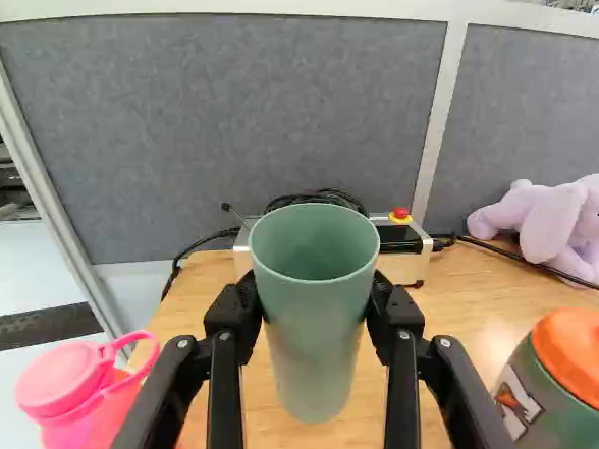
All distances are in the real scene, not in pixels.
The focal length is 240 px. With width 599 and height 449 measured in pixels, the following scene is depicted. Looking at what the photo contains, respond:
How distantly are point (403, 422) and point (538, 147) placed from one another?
2.497 feet

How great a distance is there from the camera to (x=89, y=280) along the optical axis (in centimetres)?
62.0

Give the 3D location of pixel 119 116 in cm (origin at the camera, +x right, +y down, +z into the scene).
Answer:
(-33.9, -20.4, 48.3)

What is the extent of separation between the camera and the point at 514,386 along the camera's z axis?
0.146 metres

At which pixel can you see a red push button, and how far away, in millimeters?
[400,213], 472 millimeters

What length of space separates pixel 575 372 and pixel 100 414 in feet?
0.917

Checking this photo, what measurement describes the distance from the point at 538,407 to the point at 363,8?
1.850 ft

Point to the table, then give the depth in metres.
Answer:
(470, 305), 0.397 metres

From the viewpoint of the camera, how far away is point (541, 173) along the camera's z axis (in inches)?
22.73

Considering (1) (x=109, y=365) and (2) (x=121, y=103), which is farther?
(2) (x=121, y=103)

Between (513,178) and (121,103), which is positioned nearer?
(121,103)

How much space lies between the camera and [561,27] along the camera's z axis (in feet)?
1.407

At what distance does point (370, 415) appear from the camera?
0.263 m

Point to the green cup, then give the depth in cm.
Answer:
(316, 332), 13.2 cm

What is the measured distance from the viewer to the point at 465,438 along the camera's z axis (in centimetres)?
8.4

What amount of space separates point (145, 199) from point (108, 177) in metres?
0.077

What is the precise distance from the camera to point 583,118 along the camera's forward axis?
51.6 centimetres

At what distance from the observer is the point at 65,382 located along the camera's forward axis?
15.0 cm

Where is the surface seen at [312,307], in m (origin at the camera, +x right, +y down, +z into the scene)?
(0.007, 0.042, 0.122)
